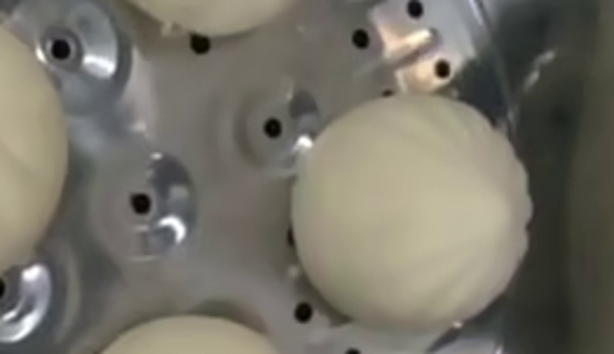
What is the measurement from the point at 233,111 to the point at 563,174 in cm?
10.4

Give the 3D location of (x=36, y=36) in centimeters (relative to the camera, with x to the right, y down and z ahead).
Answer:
(-8.1, -4.2, 22.7)

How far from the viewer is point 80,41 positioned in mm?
233

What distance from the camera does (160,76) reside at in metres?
0.242

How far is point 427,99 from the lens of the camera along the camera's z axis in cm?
24.8

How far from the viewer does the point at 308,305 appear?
0.844 ft

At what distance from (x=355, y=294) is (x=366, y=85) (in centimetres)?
7.4

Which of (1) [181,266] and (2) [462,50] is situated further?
(2) [462,50]

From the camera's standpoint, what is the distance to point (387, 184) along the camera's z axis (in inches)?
9.11

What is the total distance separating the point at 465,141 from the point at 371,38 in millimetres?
57

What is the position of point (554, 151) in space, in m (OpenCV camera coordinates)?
(0.076, -0.007, 0.265)

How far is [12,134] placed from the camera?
184 mm

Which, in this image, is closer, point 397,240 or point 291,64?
point 397,240

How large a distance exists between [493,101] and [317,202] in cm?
8.2

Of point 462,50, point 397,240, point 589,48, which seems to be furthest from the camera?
point 462,50

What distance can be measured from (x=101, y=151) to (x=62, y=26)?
39 mm

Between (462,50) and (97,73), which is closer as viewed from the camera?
(97,73)

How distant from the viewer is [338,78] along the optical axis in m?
0.268

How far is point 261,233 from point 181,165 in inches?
1.33

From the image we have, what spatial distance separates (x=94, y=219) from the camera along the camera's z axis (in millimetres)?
229

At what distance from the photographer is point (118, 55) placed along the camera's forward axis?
238mm

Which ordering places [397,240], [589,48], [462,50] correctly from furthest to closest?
[462,50], [589,48], [397,240]

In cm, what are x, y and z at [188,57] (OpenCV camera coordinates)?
(-3.8, -3.7, 24.7)
